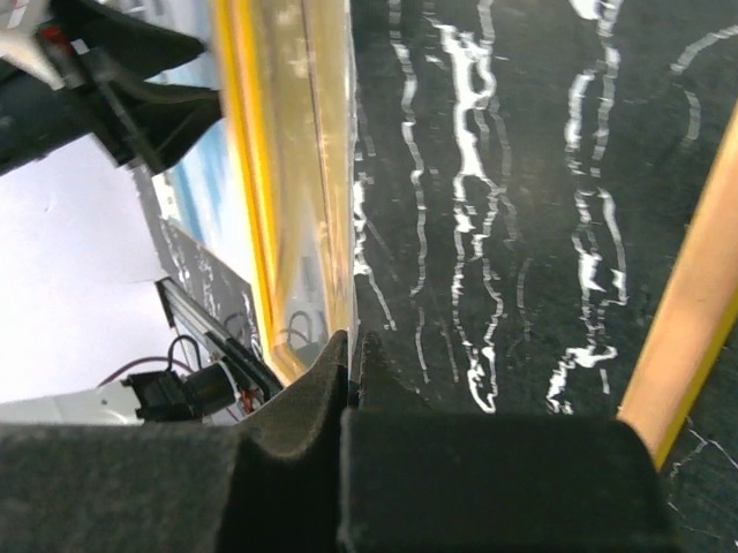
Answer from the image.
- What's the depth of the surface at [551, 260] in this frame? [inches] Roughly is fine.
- approximately 8in
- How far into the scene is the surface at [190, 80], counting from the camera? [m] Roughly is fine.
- approximately 0.43m
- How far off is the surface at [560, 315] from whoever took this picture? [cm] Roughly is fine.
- approximately 21cm
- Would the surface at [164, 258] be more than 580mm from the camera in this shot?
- yes
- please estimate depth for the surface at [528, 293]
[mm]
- approximately 220mm
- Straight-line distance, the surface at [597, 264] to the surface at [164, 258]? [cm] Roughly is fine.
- approximately 75cm
